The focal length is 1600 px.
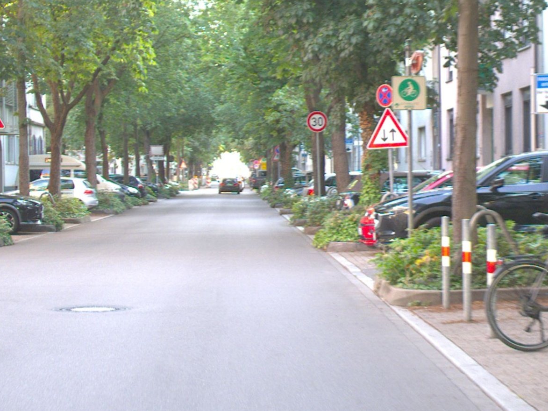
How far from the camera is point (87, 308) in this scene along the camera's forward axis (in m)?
16.9

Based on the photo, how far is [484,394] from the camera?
1073cm

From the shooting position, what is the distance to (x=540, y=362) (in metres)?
12.2

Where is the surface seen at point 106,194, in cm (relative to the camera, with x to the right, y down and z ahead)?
(-650, -43, 6250)

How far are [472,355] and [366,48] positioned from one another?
16774mm

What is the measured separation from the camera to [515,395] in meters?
10.6

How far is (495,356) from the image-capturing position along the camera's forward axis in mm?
12611

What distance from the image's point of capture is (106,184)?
6261 centimetres

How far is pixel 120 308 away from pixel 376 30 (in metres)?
13.8

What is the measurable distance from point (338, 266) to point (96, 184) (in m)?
39.2

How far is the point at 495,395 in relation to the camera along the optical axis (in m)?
10.7

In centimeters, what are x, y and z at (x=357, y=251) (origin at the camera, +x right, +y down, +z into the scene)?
(148, 82, 2843)

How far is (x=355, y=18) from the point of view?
30.4 m

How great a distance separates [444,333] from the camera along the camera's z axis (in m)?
14.4

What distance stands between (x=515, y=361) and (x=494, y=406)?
84.8 inches

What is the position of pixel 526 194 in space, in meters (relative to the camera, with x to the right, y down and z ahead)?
(3.75, -0.17, 23.66)
